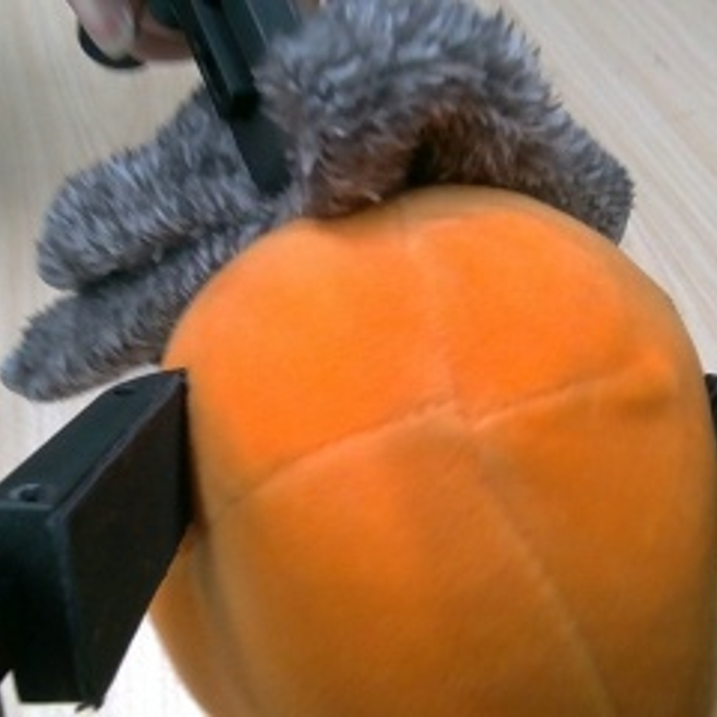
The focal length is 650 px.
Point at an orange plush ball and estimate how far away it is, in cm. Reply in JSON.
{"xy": [449, 560], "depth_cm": 7.0}
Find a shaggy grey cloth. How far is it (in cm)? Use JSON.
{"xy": [404, 91], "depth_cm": 10.0}
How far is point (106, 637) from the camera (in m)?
0.070
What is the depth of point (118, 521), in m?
0.072
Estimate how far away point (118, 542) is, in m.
0.072
